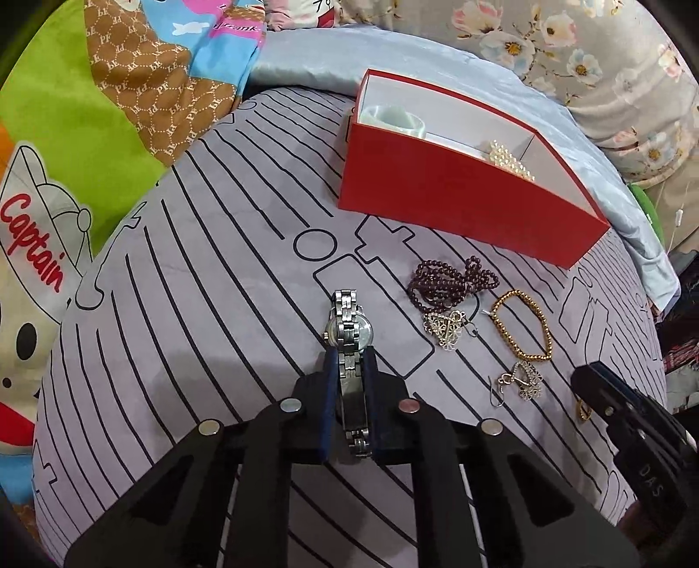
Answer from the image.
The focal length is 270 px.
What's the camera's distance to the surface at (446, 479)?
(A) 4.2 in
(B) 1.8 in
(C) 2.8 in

(B) 1.8 in

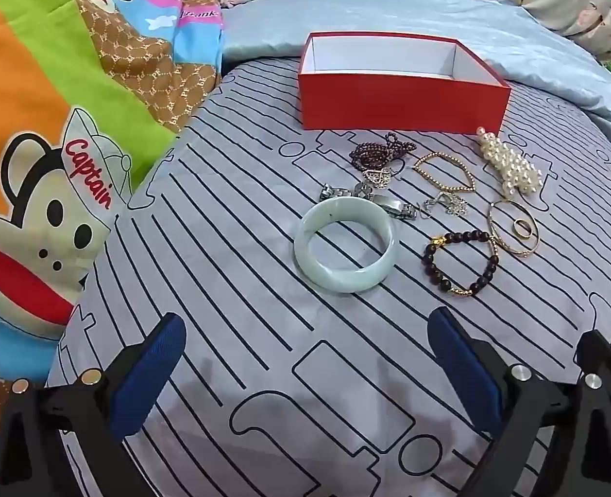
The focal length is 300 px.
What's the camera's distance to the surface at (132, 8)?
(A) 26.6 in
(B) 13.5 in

(B) 13.5 in

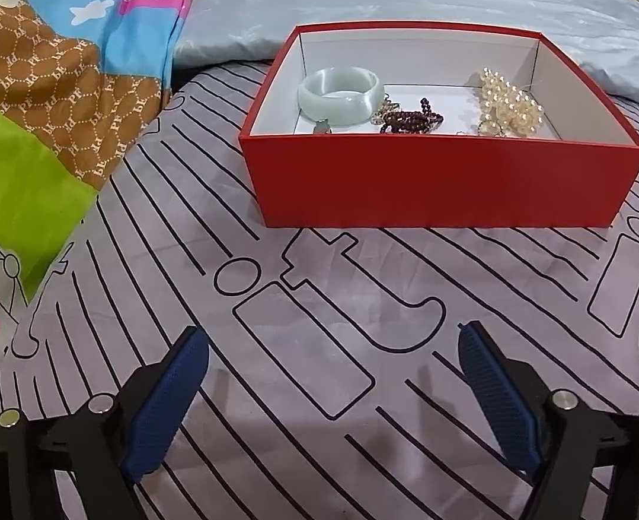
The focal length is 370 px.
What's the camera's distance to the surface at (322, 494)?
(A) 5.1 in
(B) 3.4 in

(A) 5.1 in

